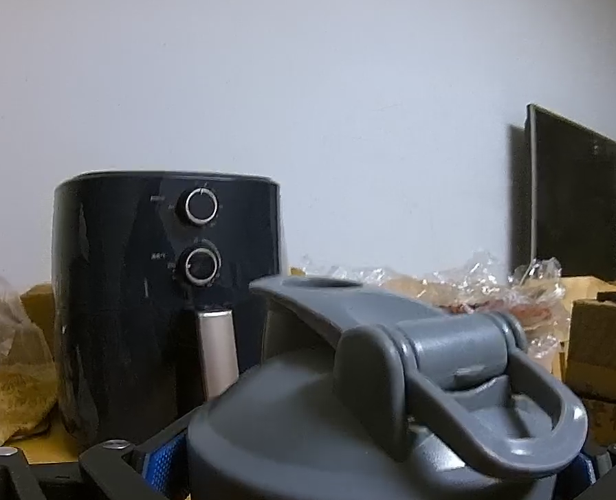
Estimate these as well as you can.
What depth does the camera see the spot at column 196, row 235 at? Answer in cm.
Approximately 49.1cm.
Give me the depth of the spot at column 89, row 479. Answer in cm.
The spot at column 89, row 479 sits about 8.2cm away.
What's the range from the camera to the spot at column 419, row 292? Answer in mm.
It's 629mm away.
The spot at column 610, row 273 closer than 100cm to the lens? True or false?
false
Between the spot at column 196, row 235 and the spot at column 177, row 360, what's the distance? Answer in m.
0.122m
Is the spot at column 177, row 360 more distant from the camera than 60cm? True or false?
false
